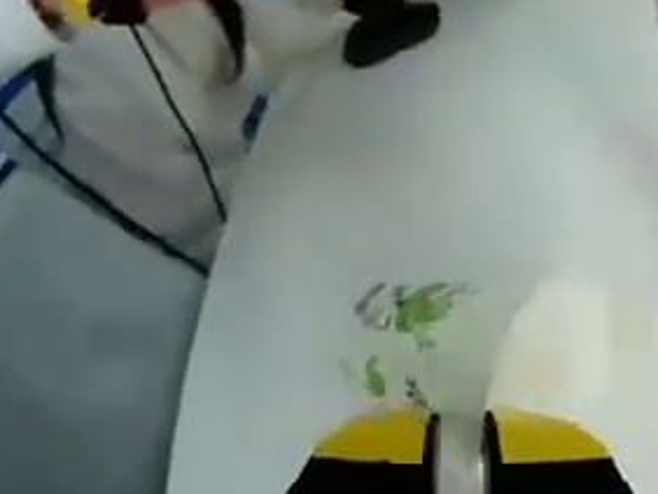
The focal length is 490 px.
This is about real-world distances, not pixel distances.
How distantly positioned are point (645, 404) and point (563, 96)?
0.643 ft

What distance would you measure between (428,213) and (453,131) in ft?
0.227

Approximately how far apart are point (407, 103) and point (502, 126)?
0.317 feet

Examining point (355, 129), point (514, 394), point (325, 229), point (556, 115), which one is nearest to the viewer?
point (514, 394)

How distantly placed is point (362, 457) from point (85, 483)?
0.276m

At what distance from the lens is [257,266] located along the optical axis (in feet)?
1.061

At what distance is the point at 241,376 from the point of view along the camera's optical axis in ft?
0.878

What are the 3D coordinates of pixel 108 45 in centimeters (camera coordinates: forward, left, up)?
(55.8, 30.0, 24.3)

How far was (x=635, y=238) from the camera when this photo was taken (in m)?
0.180

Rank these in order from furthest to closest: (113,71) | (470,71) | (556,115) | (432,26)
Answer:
(113,71), (432,26), (470,71), (556,115)

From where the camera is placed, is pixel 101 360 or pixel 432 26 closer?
pixel 101 360

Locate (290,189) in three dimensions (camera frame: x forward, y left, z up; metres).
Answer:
(0.362, 0.029, 0.041)

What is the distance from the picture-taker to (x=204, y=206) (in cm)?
65.5

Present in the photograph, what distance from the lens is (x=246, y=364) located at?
10.67 inches

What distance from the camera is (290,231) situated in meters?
0.329

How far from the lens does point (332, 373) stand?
233 millimetres

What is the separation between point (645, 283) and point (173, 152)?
23.07 inches

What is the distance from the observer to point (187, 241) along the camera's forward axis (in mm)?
660

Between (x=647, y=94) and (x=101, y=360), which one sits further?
(x=101, y=360)

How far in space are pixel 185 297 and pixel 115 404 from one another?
10.4 centimetres

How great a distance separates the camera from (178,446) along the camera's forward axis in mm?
261

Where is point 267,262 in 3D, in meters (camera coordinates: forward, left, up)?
(0.322, 0.041, -0.010)
